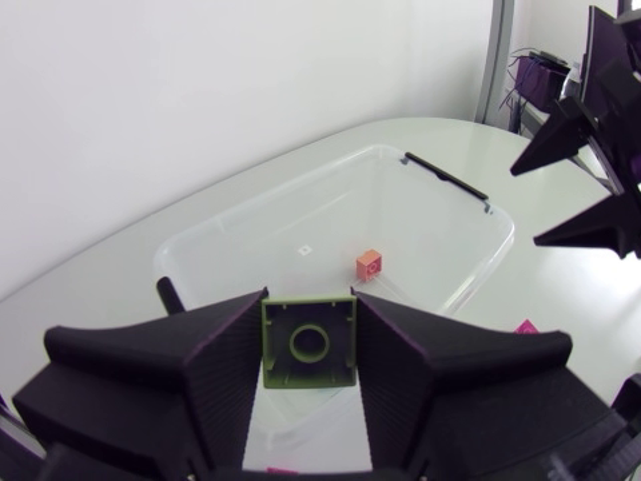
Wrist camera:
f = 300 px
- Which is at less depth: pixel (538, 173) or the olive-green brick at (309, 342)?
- The olive-green brick at (309, 342) is nearer.
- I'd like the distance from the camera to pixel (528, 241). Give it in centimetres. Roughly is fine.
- Maybe 46 cm.
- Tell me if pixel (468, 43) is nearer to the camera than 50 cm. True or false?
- false
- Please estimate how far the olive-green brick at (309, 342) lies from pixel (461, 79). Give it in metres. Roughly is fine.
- Around 1.31 m.
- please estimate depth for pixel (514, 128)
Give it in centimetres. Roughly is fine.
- It's about 120 cm away.
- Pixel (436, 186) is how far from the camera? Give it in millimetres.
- 302 mm.
